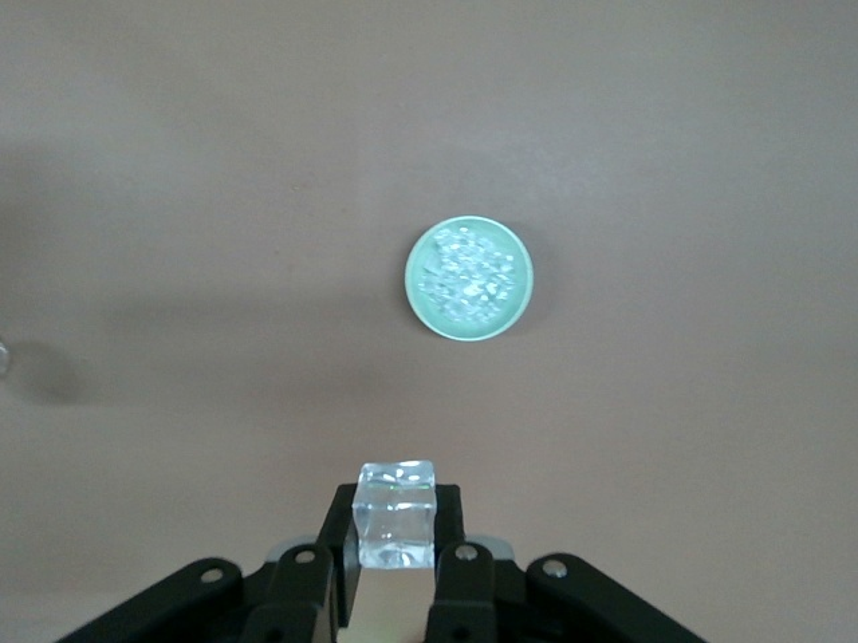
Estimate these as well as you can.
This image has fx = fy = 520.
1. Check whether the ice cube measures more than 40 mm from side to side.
no
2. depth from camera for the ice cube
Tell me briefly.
138 mm, roughly.
